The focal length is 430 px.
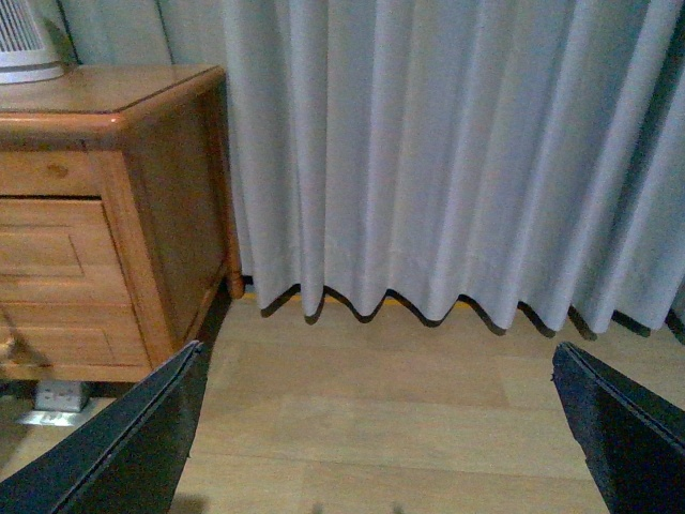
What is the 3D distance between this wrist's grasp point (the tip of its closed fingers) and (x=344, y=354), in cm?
79.0

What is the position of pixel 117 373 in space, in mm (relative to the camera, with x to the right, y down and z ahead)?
(-343, 169, 642)

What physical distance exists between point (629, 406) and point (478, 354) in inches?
33.38

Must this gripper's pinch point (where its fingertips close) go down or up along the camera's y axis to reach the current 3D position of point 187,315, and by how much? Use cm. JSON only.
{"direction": "down", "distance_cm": 6.3}

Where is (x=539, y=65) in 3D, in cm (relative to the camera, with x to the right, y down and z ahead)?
(32.2, -32.0, 69.0)

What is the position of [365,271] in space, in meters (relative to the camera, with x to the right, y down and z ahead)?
(0.046, 0.019, 0.870)

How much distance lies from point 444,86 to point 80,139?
21.62 inches

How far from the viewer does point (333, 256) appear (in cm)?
89.9

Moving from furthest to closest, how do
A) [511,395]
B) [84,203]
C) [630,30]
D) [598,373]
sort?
[511,395] → [630,30] → [84,203] → [598,373]

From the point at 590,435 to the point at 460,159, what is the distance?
704 millimetres

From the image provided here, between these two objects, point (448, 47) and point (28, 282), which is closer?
point (28, 282)

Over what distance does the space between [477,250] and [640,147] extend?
1.084ft

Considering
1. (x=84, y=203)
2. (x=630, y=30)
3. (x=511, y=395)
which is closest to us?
(x=84, y=203)

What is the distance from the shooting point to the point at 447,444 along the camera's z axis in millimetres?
697

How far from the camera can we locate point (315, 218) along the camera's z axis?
829mm

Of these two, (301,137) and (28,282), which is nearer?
(28,282)

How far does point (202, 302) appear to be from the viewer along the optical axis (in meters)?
0.747

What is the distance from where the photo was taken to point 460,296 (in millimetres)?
1045

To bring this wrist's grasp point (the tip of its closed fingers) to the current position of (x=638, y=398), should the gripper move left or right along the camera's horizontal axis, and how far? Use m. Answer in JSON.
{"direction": "right", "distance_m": 0.047}

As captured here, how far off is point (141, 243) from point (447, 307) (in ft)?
2.099

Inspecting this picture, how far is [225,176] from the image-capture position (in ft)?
2.768

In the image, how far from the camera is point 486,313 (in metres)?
0.986

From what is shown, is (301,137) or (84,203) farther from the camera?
(301,137)

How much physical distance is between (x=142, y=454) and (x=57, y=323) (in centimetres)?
63.2

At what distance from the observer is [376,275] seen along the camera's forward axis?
88.3 cm

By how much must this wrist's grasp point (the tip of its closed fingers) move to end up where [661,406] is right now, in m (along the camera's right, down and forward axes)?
(0.050, 0.004, -0.024)

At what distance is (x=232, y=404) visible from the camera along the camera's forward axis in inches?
29.93
